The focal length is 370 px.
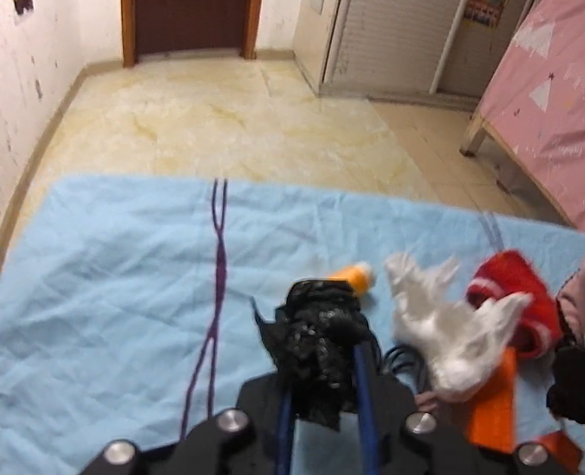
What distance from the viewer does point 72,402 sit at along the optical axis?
0.139 metres

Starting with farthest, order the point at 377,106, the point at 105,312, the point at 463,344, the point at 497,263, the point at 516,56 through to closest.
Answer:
the point at 377,106
the point at 516,56
the point at 497,263
the point at 105,312
the point at 463,344

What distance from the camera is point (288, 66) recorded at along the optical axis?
2.307 metres

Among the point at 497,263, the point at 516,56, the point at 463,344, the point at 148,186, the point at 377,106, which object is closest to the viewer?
the point at 463,344

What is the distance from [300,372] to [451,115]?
8.109 ft

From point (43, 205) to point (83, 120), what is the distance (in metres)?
1.826

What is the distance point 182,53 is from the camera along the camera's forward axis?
2.219 meters

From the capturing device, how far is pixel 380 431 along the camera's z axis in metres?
0.070

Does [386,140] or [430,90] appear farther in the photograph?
[430,90]

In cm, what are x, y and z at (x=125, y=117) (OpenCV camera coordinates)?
(-87.0, -63.2, 170.0)

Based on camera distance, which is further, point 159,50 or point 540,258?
point 159,50

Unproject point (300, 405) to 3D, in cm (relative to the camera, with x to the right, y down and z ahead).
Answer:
(0.2, 5.0, 10.3)

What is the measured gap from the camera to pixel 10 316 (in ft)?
0.519

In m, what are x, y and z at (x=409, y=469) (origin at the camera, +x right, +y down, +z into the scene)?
(0.022, 0.046, 0.060)

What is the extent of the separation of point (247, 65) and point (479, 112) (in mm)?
1475

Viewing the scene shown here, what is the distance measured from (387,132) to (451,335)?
6.074ft

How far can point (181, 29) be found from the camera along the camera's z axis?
6.864ft

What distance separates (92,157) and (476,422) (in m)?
1.713

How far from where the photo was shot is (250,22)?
7.009ft

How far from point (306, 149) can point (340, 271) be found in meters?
1.484

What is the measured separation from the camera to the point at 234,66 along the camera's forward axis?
2218mm

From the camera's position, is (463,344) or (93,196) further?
(93,196)

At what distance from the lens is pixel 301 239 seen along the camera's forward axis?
23.0 centimetres
